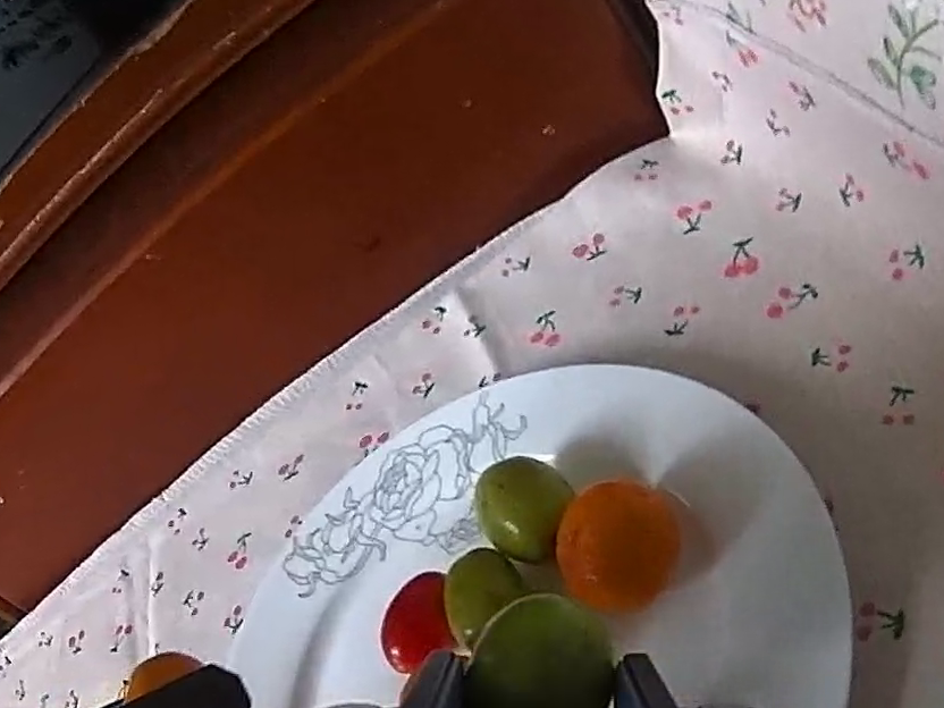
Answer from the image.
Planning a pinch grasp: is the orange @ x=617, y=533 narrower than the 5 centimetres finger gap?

Yes

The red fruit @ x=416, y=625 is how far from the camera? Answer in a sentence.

The red fruit @ x=416, y=625 sits 23.8 centimetres from the camera.

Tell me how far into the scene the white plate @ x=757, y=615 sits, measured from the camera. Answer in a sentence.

The white plate @ x=757, y=615 lies at roughly 19.7 centimetres from the camera.

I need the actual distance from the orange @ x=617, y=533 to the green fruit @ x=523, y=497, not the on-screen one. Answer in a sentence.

distance from the orange @ x=617, y=533 to the green fruit @ x=523, y=497 is roughly 3.7 centimetres

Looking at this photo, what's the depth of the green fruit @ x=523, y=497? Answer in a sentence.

Measured from the camera, the green fruit @ x=523, y=497 is 23.4 centimetres away.

